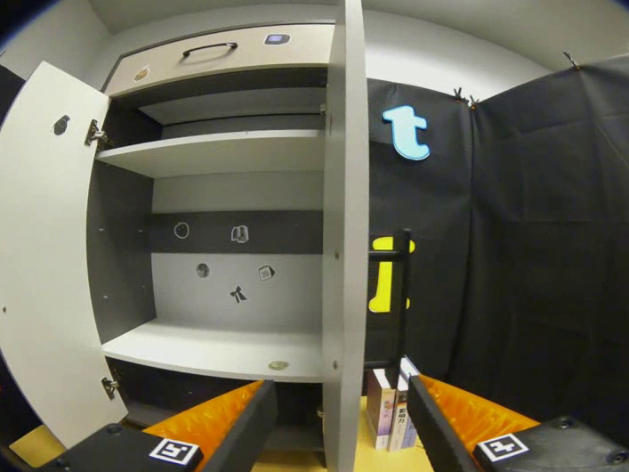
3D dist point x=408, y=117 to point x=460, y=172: 34.2 cm.
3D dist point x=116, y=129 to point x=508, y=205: 123.1 cm.
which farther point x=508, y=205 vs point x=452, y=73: Point x=452, y=73.
